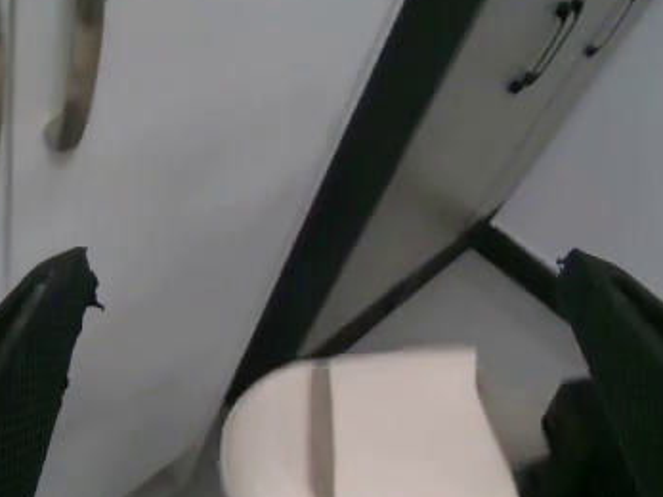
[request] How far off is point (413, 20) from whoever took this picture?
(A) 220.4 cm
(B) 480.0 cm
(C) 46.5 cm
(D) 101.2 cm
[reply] C
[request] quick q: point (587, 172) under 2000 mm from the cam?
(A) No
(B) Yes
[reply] B
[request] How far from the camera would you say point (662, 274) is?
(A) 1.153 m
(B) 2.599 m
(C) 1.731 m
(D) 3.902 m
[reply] A
